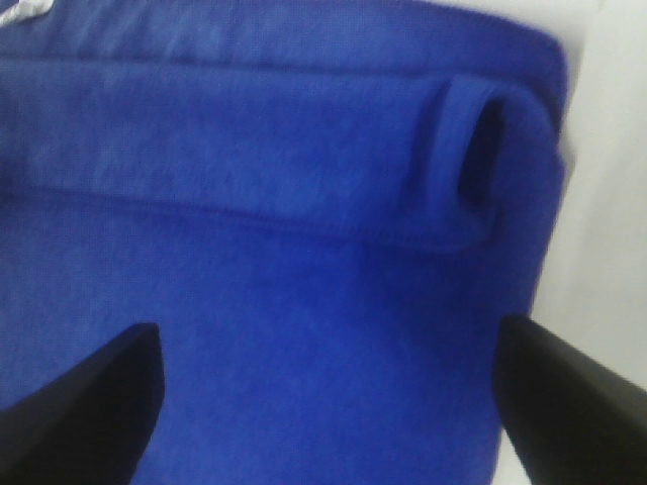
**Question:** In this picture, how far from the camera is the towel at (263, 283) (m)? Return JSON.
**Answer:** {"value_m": 0.203}

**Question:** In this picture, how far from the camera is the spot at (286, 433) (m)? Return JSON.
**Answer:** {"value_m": 0.199}

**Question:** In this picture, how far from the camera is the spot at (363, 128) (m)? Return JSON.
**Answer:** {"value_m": 0.186}

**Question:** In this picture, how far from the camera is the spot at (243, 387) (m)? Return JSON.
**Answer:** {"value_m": 0.207}

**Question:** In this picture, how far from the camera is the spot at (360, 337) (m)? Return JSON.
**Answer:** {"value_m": 0.187}

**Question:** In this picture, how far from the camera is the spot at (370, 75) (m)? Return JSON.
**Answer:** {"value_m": 0.186}

